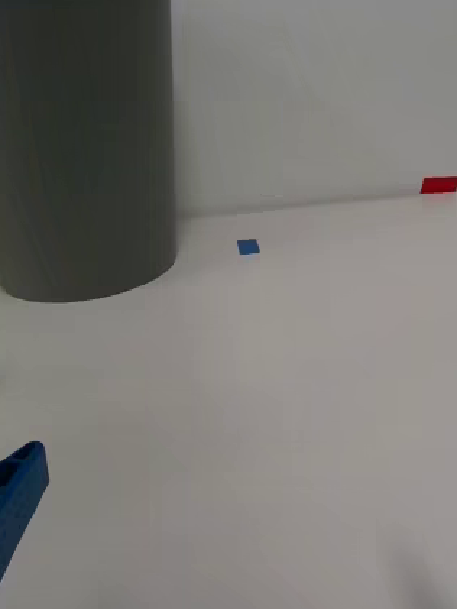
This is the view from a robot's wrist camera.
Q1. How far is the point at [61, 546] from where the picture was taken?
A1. 24.2 centimeters

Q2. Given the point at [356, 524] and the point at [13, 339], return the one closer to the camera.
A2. The point at [356, 524]

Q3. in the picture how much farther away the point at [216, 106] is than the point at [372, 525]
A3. 34.4 centimeters

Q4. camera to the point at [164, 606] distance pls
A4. 21.3 centimeters

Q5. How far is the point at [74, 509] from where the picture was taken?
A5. 25.9 centimeters

